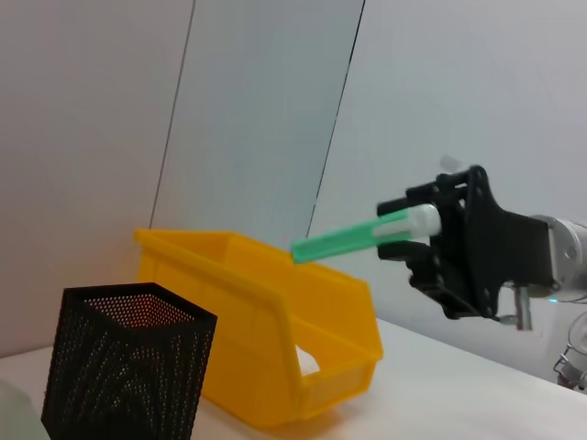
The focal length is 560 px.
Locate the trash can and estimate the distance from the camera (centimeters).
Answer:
(275, 339), 43.9 centimeters

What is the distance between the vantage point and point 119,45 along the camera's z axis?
503mm

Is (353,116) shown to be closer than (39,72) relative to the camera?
No

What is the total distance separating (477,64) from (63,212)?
0.642m

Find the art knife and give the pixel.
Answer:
(361,236)

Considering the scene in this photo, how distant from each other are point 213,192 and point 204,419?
30.0 centimetres

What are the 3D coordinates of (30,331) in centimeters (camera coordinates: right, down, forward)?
(-23.0, 9.7, 50.5)

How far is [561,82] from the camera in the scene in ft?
2.653

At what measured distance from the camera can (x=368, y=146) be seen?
924 mm

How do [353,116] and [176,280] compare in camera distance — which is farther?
[353,116]

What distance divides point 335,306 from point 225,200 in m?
0.233

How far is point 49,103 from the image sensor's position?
45.8 centimetres

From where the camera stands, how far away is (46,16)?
0.436 meters

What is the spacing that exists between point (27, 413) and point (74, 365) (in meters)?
0.039

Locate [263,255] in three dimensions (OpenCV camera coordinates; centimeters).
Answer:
(-2.6, 3.6, 61.1)

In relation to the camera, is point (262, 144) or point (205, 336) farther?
point (262, 144)

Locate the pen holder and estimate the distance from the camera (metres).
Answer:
[124, 375], 0.325 metres

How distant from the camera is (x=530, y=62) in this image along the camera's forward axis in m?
0.823

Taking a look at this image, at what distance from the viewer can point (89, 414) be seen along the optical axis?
339 mm

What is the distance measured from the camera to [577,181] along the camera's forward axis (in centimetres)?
80.5
